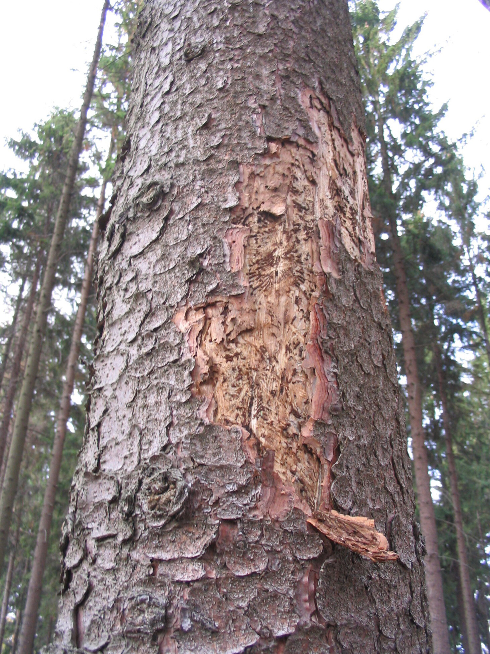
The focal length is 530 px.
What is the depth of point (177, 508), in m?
0.575
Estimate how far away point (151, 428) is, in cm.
62.9
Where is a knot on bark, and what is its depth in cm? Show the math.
Location: (162, 495)
Edge pixels: (153, 526), (170, 469)
Span in the image = sqrt((170 - 153)^2 + (526 - 469)^2) = 59 px
Physical span ≈ 6.5 cm
Distance = focal length * physical span / span in the image = 530 * 6.5 / 59 = 58.4 cm
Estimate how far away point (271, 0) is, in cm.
85.3
